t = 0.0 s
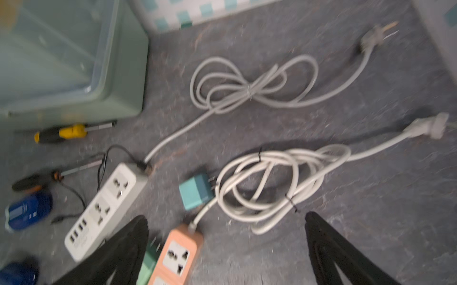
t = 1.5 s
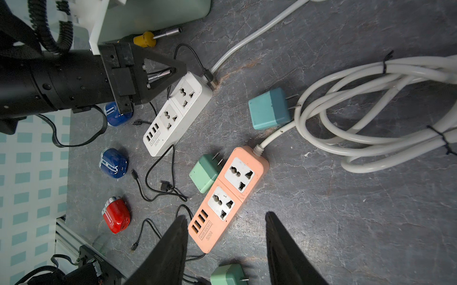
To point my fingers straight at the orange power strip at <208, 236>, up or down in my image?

down

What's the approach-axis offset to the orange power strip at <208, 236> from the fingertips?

about 8.9 centimetres

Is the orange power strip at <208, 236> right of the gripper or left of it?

left

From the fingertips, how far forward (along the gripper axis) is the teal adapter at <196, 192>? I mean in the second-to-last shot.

about 13.0 centimetres

